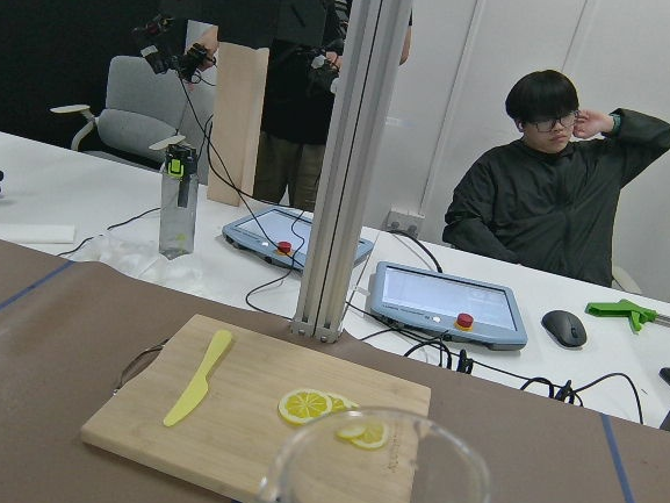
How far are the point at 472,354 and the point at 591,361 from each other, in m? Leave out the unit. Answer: 0.251
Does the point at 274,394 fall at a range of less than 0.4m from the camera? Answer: no
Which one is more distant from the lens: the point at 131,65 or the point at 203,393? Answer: point at 131,65
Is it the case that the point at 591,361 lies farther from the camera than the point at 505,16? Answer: no
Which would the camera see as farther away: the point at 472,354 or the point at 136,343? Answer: point at 472,354
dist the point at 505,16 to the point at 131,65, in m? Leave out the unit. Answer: 1.636
